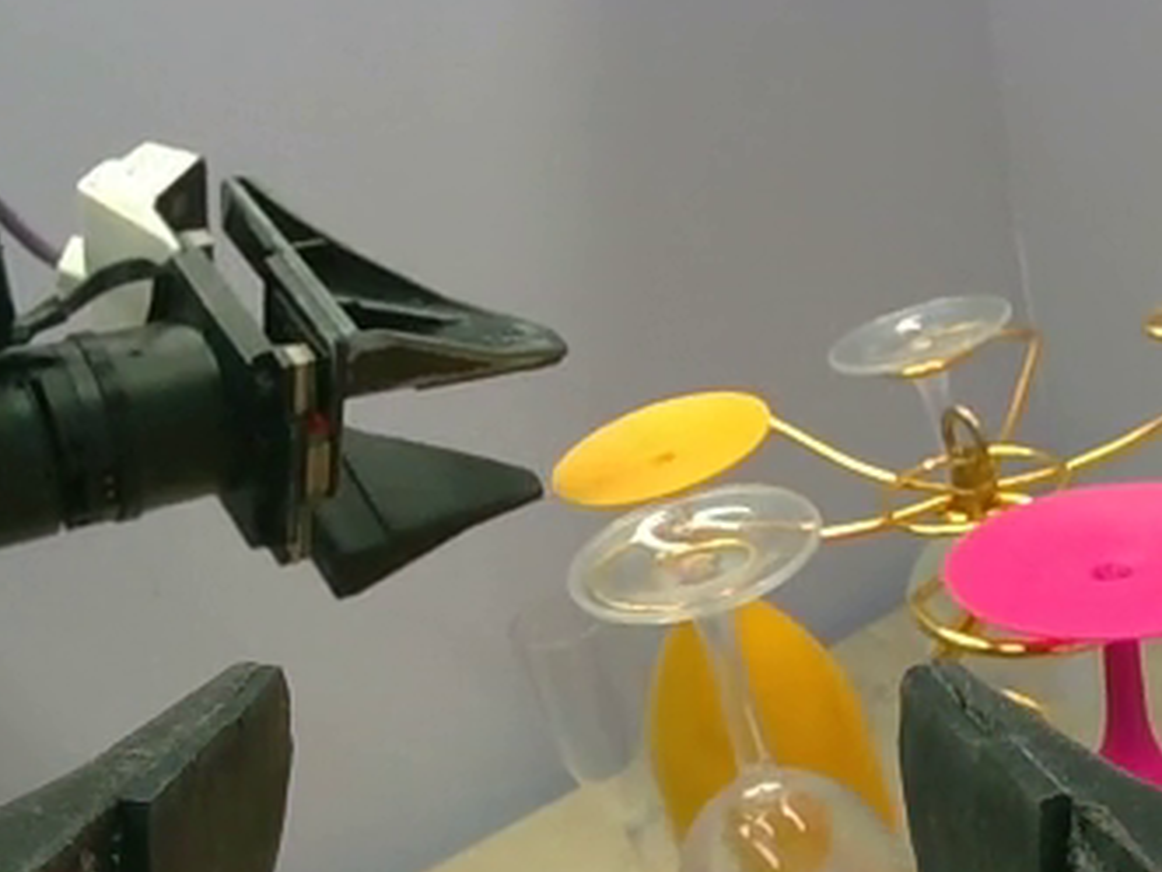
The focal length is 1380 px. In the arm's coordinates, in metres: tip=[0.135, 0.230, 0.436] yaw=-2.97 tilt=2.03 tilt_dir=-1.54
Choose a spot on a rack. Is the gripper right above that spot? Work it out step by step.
Rack: at (967, 485)
Spot straight below the gripper: below the picture
Gap right in the picture ≈ 0.084 m
Gap up in the picture ≈ 0.251 m
Picture right, in the arm's axes = (cos(yaw), sin(yaw)) = (cos(-2.97), sin(-2.97)) = (-0.985, -0.171)
Picture up, in the arm's axes = (-sin(yaw), cos(yaw)) = (0.171, -0.985)
Move = gap right × picture right + gap up × picture up = 0.084 × (-0.985, -0.171) + 0.251 × (0.171, -0.985) = (-0.040, -0.262) m
New position = tip + move = (0.135, 0.230) + (-0.040, -0.262) = (0.095, -0.032) m
Distance to move = √((-0.040)² + (-0.262)²) = 0.265 m
Lined up (within 0.02 m)? 0.265 ≥ 0.02, so no
